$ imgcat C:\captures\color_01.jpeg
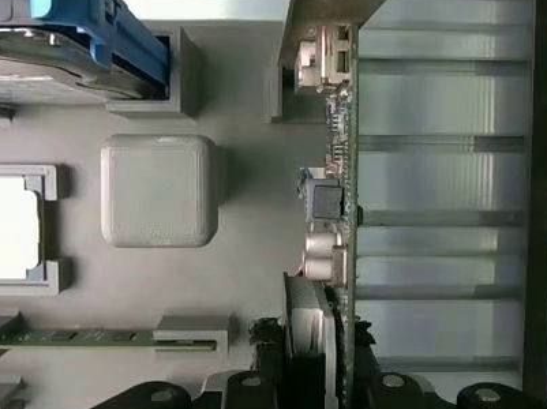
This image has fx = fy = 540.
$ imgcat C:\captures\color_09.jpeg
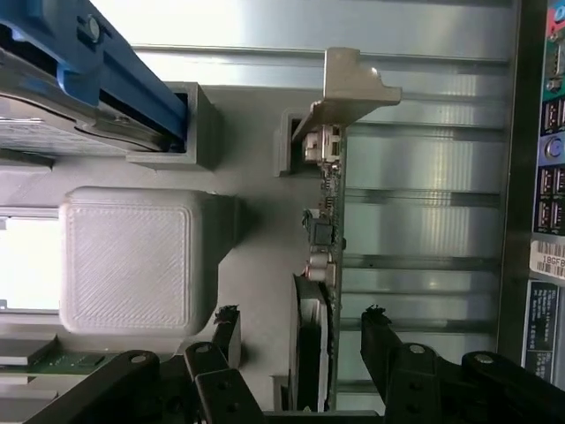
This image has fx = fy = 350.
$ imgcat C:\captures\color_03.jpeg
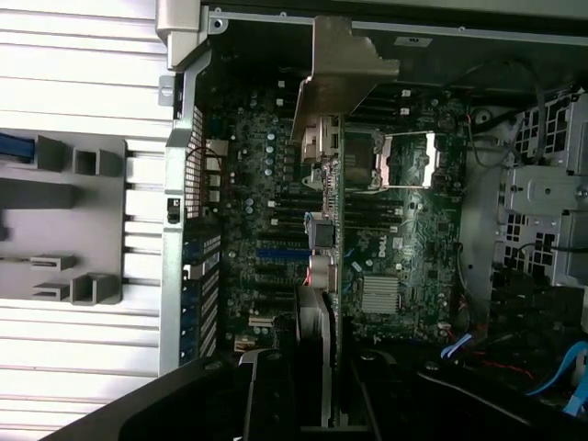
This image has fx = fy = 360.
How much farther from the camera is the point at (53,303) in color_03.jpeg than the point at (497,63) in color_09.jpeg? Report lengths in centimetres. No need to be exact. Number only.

25

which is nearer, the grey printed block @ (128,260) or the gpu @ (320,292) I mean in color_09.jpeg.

grey printed block

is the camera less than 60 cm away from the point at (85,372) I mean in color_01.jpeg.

yes

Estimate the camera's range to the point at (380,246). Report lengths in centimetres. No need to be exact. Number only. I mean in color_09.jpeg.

21

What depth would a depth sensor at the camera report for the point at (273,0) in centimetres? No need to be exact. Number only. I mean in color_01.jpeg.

27

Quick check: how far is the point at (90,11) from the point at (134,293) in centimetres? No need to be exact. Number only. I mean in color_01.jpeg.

18

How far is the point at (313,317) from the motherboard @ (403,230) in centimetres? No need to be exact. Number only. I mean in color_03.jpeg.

33

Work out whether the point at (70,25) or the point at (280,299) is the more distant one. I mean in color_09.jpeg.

point at (280,299)

